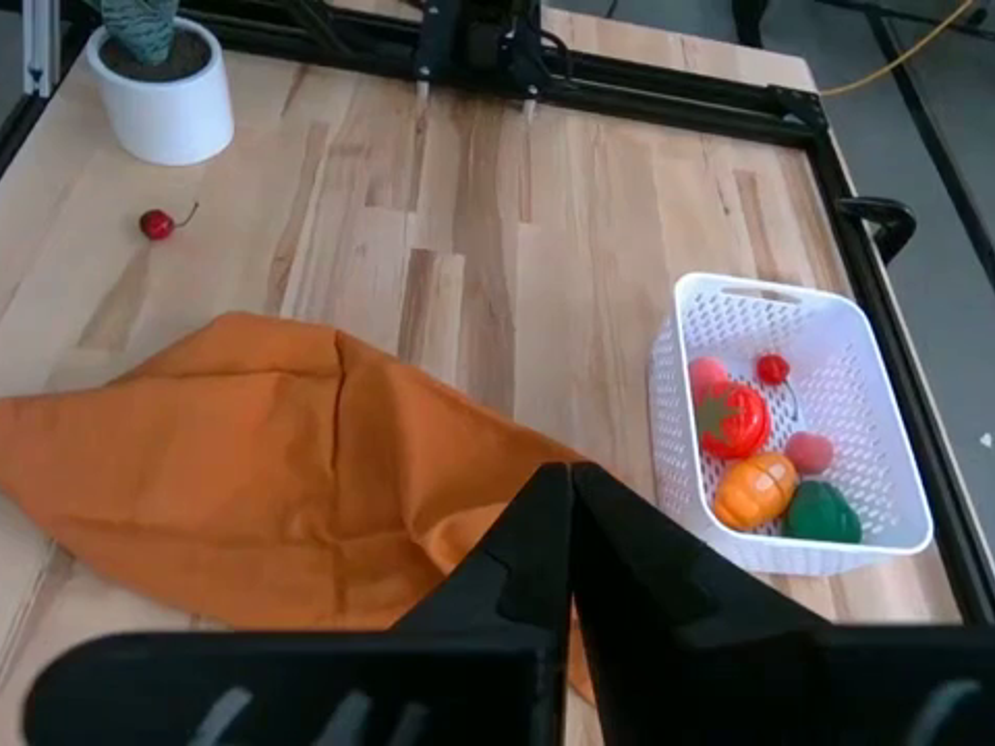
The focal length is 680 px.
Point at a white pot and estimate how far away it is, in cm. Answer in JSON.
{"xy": [164, 104], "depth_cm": 50.1}
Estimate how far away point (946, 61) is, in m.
2.780
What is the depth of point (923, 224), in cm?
213.7
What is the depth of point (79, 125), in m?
0.550
